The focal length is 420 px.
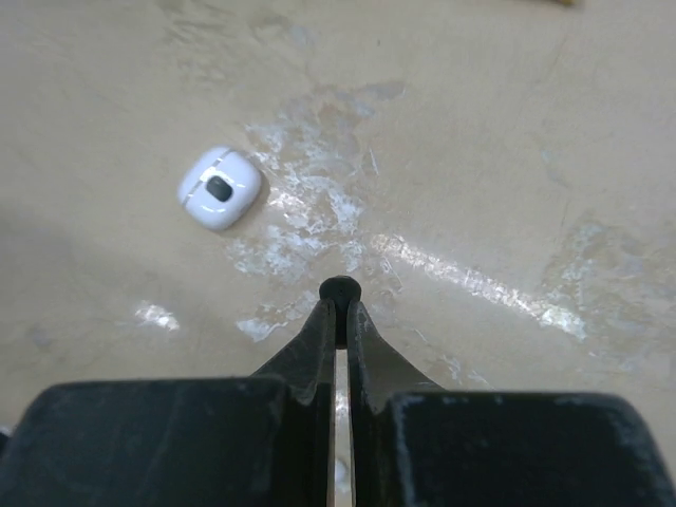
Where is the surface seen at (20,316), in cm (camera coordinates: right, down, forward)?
(-23.6, 4.1, 29.7)

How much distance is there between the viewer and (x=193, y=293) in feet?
0.94

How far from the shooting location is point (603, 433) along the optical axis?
0.03m

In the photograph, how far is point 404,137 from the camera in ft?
0.94

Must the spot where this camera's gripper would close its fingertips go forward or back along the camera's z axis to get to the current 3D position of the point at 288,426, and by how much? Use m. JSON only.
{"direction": "back", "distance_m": 0.105}

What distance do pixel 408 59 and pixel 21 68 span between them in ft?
0.97

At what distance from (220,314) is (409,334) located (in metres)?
0.13

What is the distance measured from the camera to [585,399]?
33mm

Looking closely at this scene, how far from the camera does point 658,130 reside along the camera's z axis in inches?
10.69

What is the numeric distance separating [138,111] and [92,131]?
0.04 m

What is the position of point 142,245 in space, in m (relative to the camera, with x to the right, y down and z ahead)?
(-0.146, -0.010, 0.295)

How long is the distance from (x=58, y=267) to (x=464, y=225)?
0.950ft

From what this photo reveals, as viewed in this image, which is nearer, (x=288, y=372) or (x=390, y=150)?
(x=288, y=372)

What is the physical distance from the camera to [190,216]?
0.29 metres

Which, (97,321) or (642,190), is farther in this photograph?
(97,321)

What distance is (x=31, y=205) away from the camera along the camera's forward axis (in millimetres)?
305

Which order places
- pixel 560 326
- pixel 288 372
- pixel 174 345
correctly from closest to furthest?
pixel 288 372
pixel 560 326
pixel 174 345

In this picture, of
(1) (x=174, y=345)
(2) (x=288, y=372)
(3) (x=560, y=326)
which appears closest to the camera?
(2) (x=288, y=372)

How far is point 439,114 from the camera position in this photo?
285 millimetres

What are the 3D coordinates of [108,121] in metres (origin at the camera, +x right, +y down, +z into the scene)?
(-0.177, -0.103, 0.306)

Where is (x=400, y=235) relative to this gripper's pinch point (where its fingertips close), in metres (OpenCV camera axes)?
(0.038, -0.035, 0.130)

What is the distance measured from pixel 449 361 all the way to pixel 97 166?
0.29 m

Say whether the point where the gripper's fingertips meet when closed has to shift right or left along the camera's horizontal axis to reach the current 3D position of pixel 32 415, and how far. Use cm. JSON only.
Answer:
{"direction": "left", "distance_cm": 2.4}

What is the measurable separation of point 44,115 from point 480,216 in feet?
1.08

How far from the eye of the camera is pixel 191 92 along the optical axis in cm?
30.3

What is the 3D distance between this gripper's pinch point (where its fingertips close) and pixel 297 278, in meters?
0.14

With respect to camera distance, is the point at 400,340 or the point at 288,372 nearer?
the point at 288,372
